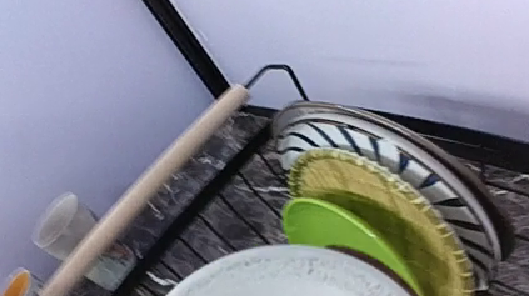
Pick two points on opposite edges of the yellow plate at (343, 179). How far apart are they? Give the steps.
Physical size ~ 15.5 cm
Edges: (306, 152), (473, 293)
Size in the image = sqrt((473 - 306)**2 + (293 - 152)**2) = 219 px
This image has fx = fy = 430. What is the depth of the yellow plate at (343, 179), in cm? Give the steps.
Distance from the camera = focal length * physical size / size in the image = 430 * 15.5 / 219 = 30.4 cm
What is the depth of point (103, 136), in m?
0.69
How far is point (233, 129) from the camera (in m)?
0.74
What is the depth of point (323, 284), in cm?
8.0
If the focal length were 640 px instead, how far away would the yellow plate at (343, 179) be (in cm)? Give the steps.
Distance from the camera = focal length * physical size / size in the image = 640 * 15.5 / 219 = 45.3 cm
